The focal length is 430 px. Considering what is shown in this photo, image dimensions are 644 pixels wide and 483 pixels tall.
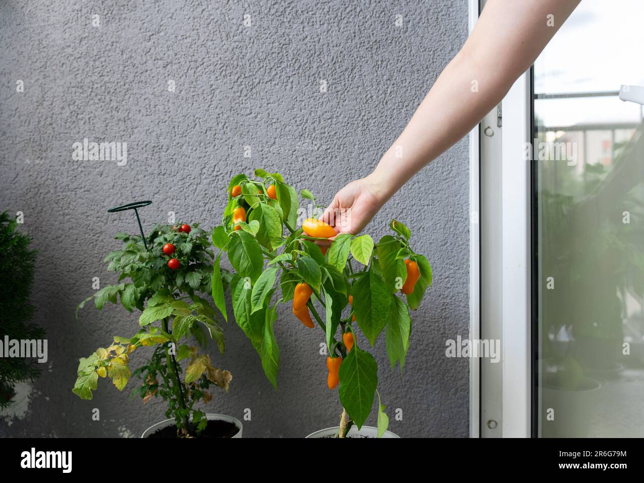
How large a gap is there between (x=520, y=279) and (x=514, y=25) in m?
0.65

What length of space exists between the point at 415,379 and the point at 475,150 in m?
0.63

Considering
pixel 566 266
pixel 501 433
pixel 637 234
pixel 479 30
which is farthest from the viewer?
pixel 501 433

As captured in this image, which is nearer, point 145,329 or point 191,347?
point 191,347

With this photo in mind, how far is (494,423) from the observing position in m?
1.11

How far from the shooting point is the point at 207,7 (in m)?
1.16

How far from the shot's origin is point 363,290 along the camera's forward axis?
2.20 feet

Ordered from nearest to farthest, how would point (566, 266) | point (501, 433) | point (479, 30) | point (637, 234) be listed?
point (479, 30)
point (637, 234)
point (566, 266)
point (501, 433)

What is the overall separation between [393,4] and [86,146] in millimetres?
925

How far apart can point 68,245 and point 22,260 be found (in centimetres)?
12

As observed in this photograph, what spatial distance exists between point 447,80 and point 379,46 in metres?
0.61

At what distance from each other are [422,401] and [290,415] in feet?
1.20

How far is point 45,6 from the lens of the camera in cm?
119

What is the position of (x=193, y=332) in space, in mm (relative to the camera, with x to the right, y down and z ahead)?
(-290, 205, 967)

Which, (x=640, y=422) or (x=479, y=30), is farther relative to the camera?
(x=640, y=422)

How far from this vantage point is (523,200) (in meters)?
1.00

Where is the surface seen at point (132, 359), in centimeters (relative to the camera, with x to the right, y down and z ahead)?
(-52, 33, 118)

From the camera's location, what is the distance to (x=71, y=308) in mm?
1192

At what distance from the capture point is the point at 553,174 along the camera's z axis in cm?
92

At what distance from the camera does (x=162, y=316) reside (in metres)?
0.86

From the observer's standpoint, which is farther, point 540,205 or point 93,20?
point 93,20

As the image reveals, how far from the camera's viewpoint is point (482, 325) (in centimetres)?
111

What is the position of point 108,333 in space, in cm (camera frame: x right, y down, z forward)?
(-59, 26, 119)
